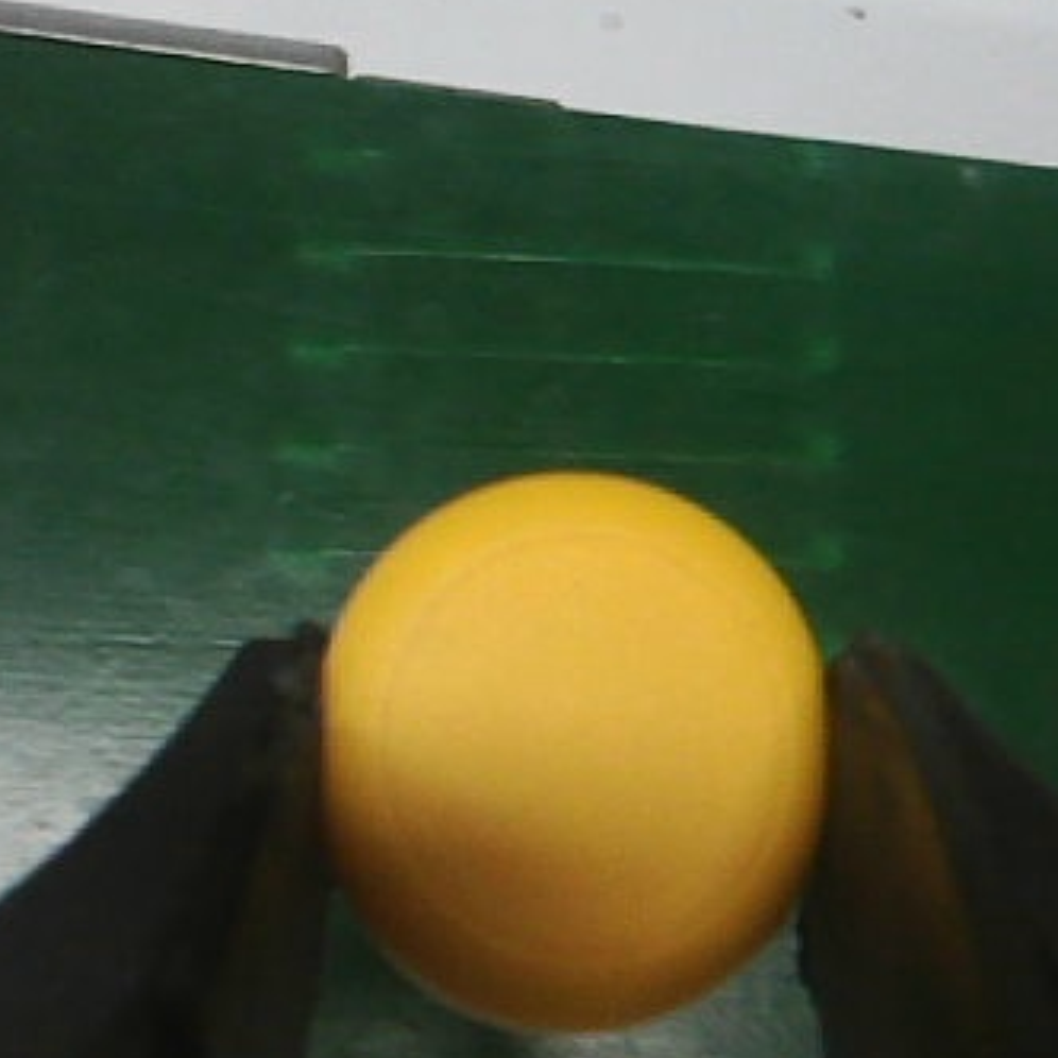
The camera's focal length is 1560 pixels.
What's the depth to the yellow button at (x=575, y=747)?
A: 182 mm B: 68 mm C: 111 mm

C

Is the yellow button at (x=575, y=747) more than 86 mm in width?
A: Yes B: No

B

